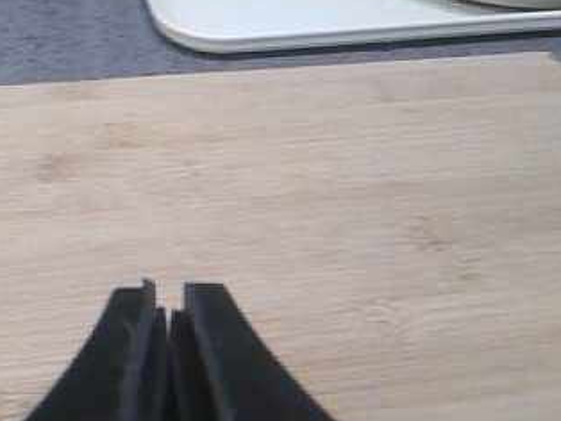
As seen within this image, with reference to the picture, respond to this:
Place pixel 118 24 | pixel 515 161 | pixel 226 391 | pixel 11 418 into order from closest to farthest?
pixel 226 391
pixel 11 418
pixel 515 161
pixel 118 24

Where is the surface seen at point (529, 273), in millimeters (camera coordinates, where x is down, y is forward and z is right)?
(21, 324, 86)

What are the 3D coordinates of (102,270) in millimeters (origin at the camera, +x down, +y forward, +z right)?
(21, 298, -61)

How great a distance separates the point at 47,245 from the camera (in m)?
0.30

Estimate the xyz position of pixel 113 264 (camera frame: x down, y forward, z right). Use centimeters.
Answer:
(1.9, 30.1, -5.8)

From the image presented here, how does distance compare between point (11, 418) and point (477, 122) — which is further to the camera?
point (477, 122)

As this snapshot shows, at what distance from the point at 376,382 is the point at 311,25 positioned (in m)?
0.24

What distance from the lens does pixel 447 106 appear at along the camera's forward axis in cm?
39.9

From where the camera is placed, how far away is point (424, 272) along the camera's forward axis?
31.9 cm

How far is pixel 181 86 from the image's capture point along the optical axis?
0.39 m

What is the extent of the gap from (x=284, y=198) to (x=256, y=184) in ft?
0.04

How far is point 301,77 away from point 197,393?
1.053ft

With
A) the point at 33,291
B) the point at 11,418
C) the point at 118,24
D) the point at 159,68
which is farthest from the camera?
the point at 118,24

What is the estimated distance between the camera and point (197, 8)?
476 millimetres

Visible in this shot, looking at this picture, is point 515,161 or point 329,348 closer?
point 329,348

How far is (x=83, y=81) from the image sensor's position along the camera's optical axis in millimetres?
386

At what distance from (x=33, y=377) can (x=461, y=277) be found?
151mm

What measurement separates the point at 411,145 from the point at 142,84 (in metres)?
0.12

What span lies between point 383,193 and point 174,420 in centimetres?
24.5

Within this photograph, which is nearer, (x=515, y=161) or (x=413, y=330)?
(x=413, y=330)

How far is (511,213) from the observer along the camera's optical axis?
347mm

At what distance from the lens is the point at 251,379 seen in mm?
96

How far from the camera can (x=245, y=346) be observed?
0.10 metres
